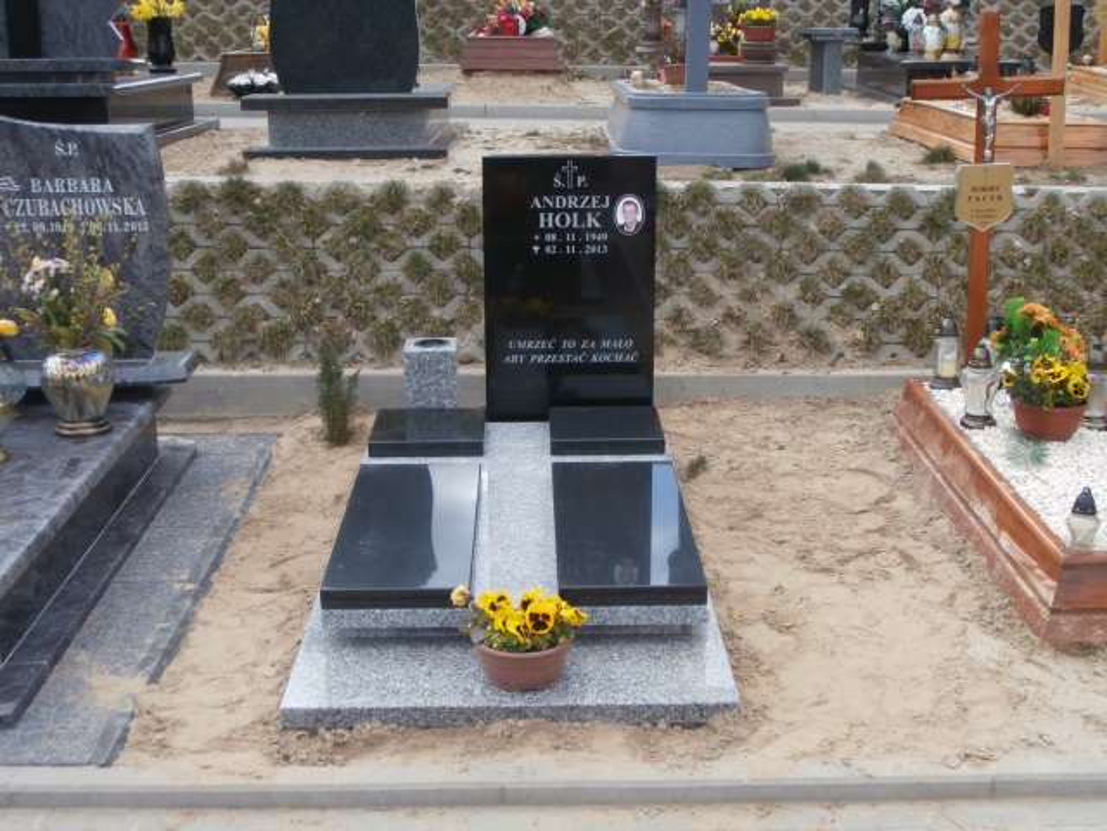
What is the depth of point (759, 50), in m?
9.53
